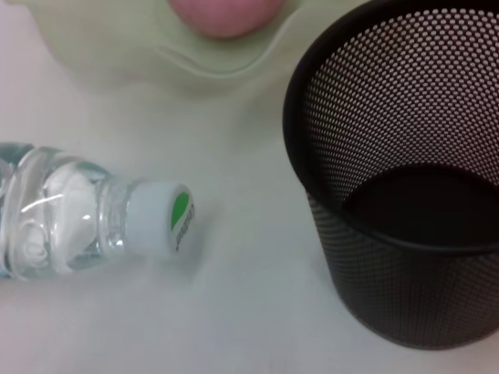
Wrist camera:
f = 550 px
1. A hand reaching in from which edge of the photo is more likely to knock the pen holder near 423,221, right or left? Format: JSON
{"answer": "right"}
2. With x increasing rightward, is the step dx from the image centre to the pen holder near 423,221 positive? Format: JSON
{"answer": "yes"}
